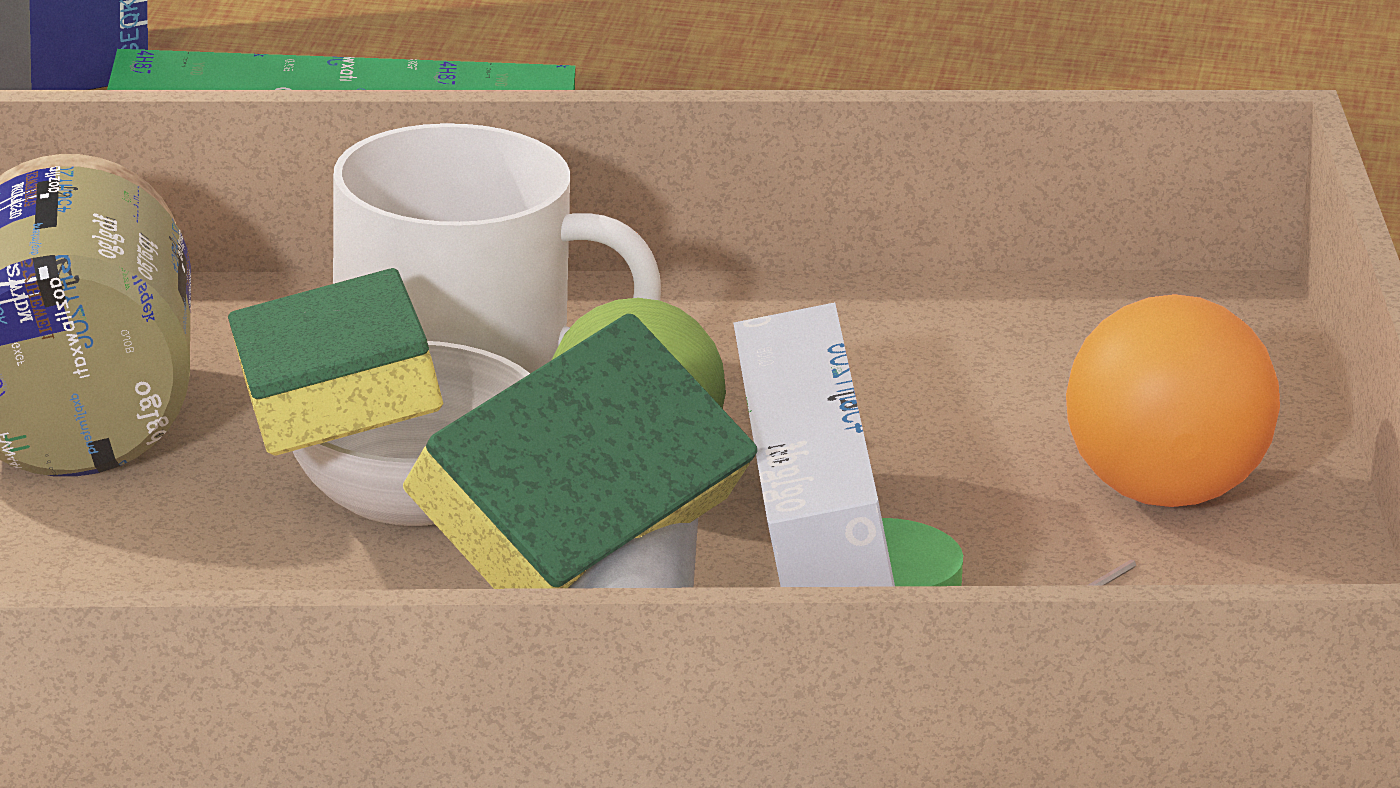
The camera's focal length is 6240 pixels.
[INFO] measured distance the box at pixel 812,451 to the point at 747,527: 0.11 metres
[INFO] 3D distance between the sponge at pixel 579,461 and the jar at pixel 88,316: 0.22 metres
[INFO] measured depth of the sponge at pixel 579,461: 2.09 metres
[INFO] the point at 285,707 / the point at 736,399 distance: 0.33 metres
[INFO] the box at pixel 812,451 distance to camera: 2.12 metres
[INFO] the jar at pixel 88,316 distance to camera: 2.21 metres
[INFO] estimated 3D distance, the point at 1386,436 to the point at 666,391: 0.28 metres
